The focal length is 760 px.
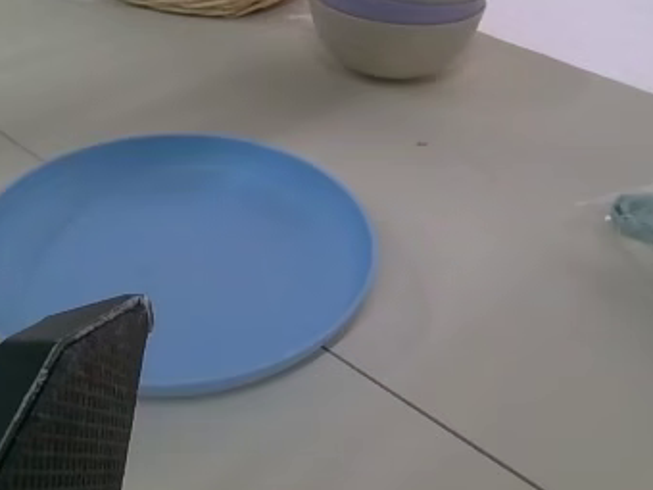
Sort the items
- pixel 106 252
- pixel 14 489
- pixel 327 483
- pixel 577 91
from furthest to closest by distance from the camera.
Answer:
1. pixel 577 91
2. pixel 106 252
3. pixel 327 483
4. pixel 14 489

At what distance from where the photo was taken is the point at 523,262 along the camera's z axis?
16.41 inches

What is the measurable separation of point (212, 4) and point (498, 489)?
47.5 cm

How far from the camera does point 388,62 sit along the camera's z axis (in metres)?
0.56

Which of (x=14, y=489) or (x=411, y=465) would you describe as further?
(x=411, y=465)

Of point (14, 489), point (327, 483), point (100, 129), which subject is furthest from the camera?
point (100, 129)

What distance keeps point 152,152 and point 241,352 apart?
167 millimetres

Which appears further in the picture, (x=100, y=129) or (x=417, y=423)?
(x=100, y=129)

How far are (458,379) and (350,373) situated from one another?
0.159 feet

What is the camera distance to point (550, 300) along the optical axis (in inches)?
15.41

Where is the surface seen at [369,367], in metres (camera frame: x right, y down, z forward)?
(0.019, 0.055, 0.338)

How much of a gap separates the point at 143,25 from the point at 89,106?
0.14 meters

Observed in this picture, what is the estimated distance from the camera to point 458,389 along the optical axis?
1.094 feet

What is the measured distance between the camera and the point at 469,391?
0.33 m

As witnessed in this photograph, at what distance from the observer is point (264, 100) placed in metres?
0.54

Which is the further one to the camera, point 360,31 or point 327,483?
point 360,31

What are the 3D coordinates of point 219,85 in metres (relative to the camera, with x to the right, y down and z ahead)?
(-0.077, -0.114, 0.548)

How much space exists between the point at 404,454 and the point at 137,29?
44.2 cm

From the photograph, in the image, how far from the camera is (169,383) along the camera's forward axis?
29.9cm

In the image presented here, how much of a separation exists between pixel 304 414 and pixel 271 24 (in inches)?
16.63

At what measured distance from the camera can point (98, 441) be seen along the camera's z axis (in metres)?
0.08

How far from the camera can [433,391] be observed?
331 millimetres

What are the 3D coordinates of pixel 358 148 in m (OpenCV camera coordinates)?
(0.020, -0.062, 0.498)
